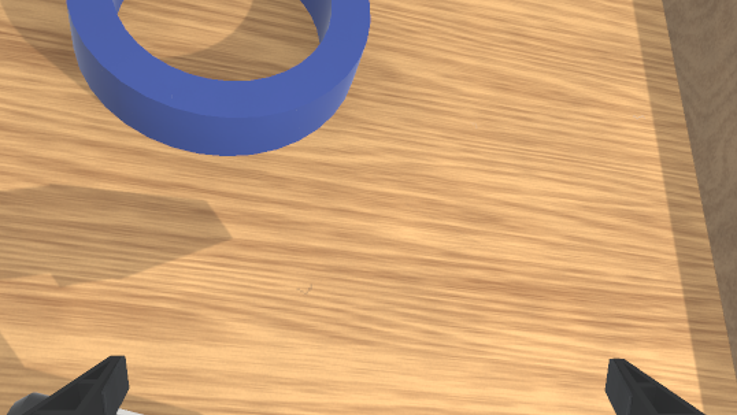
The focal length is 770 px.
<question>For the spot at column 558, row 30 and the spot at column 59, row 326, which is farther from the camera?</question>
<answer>spot at column 558, row 30</answer>
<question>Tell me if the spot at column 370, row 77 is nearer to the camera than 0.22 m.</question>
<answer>No</answer>
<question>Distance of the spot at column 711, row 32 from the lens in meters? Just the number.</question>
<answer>0.514</answer>
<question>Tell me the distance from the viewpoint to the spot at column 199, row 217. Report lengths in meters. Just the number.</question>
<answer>0.255</answer>
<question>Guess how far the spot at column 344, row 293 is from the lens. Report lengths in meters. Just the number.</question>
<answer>0.255</answer>
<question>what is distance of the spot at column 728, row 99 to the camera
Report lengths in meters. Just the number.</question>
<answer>0.487</answer>
